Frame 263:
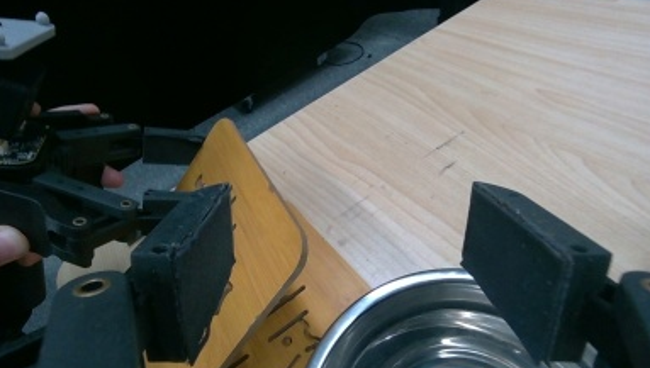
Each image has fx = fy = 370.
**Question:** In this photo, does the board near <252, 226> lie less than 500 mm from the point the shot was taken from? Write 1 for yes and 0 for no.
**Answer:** 1

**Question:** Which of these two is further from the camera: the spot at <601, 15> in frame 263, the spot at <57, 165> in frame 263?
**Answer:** the spot at <601, 15> in frame 263

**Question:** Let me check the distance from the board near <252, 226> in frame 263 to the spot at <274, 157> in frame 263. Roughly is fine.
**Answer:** 169 mm

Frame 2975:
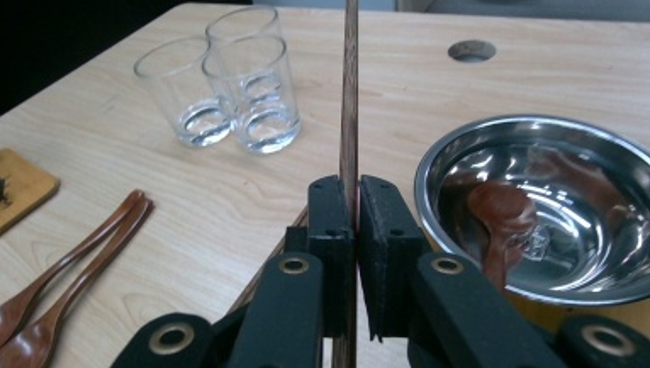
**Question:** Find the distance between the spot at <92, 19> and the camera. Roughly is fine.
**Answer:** 1252 mm

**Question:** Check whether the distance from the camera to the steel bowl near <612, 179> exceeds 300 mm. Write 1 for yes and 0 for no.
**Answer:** 0

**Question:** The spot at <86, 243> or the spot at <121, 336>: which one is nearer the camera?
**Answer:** the spot at <121, 336>

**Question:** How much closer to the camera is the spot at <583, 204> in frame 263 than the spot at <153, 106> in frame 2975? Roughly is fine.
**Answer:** 210 mm

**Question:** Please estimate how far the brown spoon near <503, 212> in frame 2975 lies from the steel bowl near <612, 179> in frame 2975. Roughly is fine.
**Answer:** 65 mm

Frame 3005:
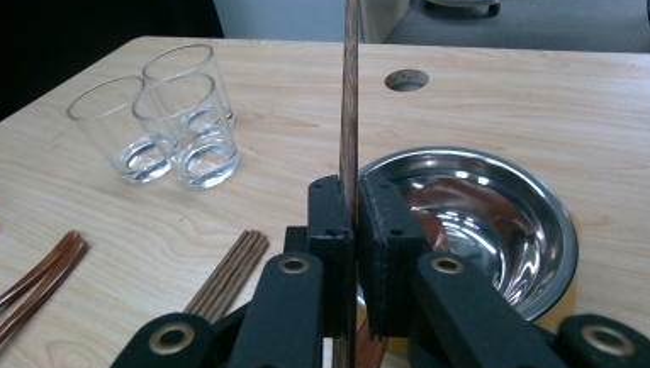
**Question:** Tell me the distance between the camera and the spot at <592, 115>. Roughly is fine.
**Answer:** 327 mm

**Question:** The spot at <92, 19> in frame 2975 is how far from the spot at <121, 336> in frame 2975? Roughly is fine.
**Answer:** 1386 mm

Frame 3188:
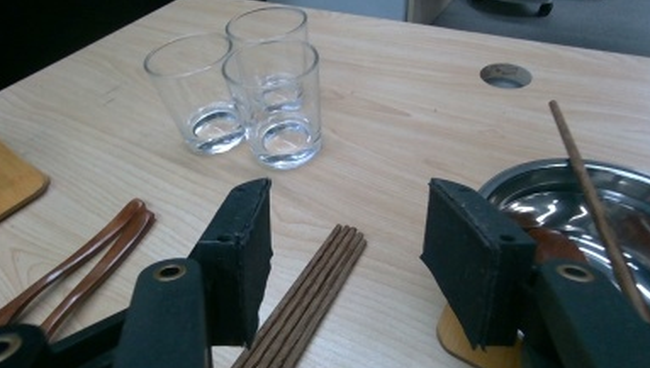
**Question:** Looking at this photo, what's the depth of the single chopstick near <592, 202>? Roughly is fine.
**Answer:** 195 mm

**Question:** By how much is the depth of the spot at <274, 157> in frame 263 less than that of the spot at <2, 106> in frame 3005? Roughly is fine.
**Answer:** 804 mm

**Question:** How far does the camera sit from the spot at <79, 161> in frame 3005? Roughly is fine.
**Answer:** 419 mm

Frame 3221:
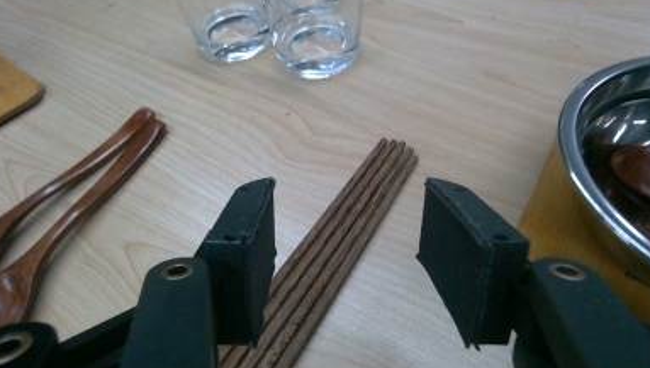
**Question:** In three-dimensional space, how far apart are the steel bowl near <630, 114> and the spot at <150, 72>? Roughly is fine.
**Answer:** 316 mm

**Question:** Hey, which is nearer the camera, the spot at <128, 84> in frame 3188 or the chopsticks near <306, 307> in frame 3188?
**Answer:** the chopsticks near <306, 307> in frame 3188

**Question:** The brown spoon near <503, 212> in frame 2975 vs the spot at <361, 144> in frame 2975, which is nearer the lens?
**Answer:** the brown spoon near <503, 212> in frame 2975

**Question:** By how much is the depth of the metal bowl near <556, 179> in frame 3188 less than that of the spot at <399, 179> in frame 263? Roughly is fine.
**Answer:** 61 mm

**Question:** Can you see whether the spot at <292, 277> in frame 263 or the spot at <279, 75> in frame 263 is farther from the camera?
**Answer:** the spot at <279, 75> in frame 263

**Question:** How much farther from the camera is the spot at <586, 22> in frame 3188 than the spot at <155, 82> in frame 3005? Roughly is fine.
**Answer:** 1230 mm

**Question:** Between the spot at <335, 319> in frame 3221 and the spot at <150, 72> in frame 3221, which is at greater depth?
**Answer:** the spot at <150, 72> in frame 3221

